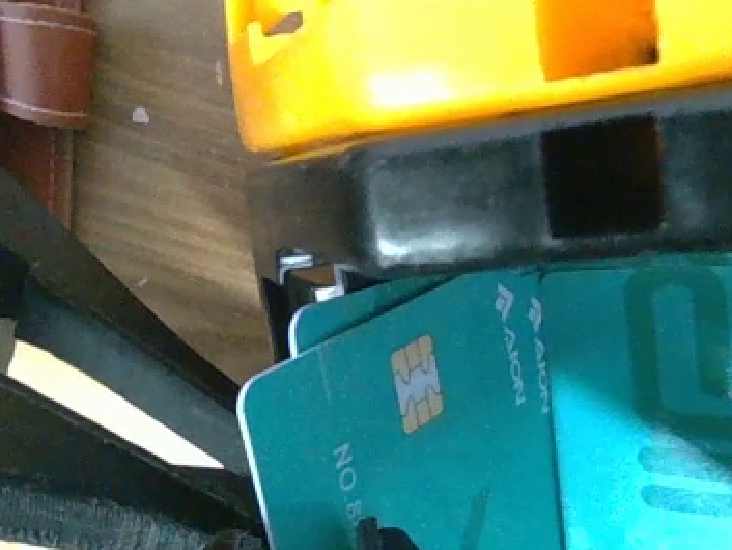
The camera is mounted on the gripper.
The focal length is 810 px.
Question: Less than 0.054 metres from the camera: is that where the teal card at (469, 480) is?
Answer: no

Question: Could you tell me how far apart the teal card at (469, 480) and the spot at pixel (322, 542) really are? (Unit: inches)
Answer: 1.1 inches

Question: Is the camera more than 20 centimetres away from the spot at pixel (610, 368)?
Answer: no

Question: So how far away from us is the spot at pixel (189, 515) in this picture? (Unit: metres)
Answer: 0.102 metres

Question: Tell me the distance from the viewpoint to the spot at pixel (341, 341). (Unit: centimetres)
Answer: 9.2 centimetres

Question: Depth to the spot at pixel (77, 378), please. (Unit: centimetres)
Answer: 18.0 centimetres

